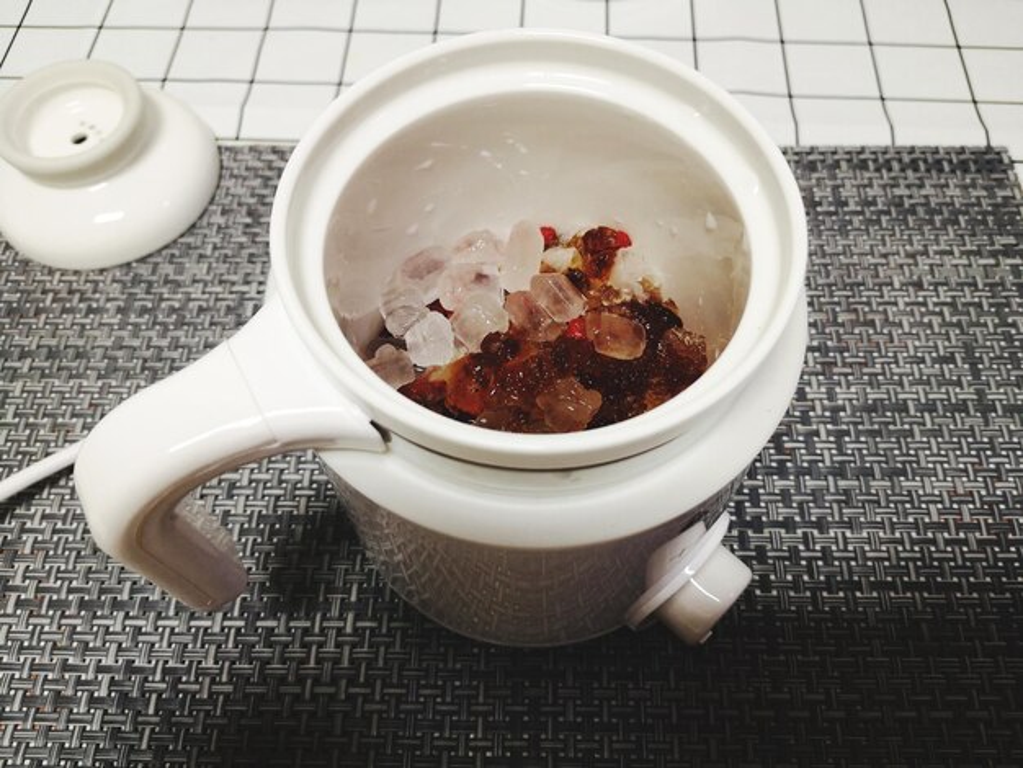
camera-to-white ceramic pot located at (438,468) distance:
29.1 cm
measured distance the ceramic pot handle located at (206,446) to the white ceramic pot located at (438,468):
5.3 cm
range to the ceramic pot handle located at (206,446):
27.6 cm
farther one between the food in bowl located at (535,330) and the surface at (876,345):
the surface at (876,345)
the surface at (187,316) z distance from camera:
46.8 cm
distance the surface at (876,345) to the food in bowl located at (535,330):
16.1 cm
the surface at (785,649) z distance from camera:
39.3 cm
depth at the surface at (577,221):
37.8 cm
